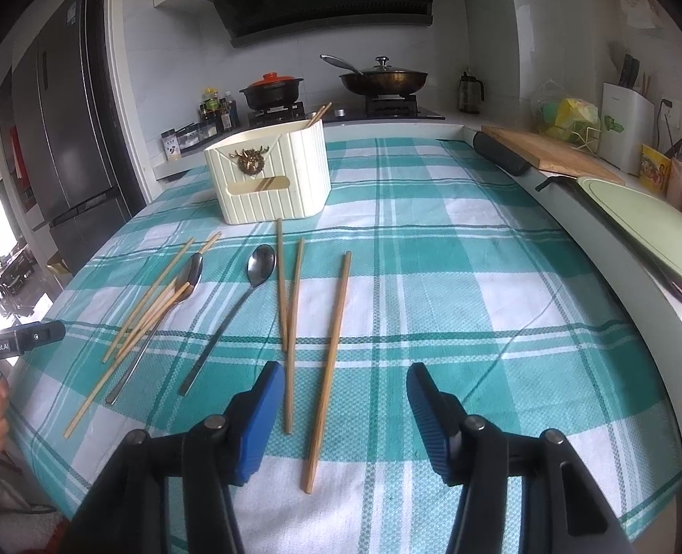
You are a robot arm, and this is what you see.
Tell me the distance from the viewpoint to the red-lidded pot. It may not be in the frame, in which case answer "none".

854 mm.

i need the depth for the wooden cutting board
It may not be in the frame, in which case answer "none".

348 mm.

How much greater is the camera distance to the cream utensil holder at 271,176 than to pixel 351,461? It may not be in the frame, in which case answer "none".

216 mm.

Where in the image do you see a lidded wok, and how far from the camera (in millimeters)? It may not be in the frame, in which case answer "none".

383,78, 757 mm

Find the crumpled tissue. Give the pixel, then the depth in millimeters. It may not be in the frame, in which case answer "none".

none

